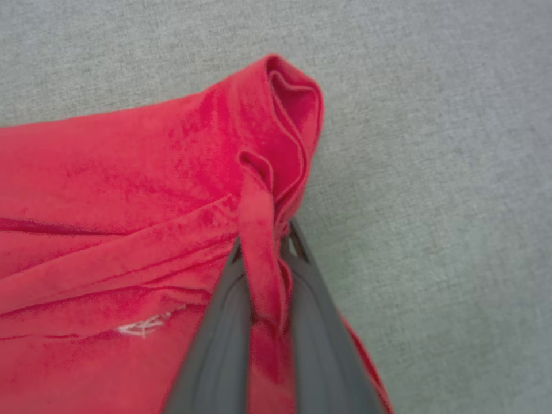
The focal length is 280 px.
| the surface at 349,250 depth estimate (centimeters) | 11.6 |
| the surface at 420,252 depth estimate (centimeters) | 11.7 |
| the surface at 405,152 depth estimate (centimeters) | 12.4 |
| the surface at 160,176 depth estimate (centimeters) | 10.3 |
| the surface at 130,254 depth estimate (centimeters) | 9.7 |
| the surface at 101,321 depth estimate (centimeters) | 9.7 |
